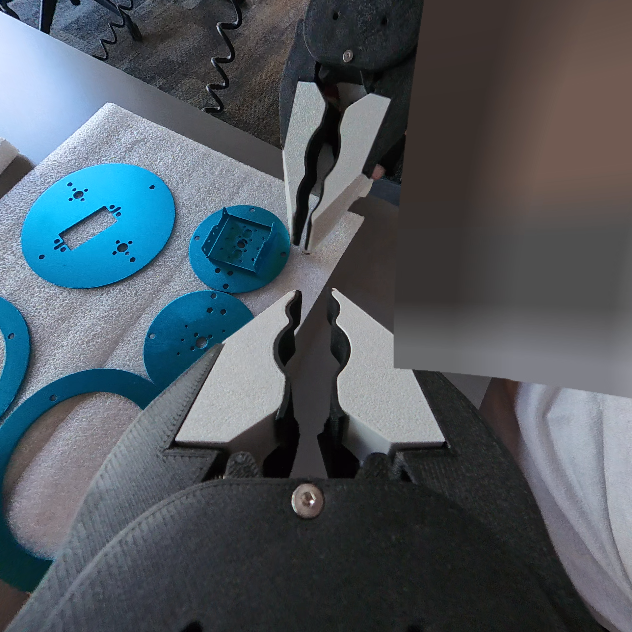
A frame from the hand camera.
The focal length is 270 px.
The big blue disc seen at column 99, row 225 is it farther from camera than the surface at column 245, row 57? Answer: No.
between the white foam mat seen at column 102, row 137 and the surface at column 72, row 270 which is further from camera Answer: The white foam mat seen at column 102, row 137.
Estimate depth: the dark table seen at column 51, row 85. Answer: 272 millimetres.
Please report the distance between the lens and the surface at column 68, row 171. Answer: 235 millimetres.
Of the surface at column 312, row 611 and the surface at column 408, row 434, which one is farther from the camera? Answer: The surface at column 408, row 434.
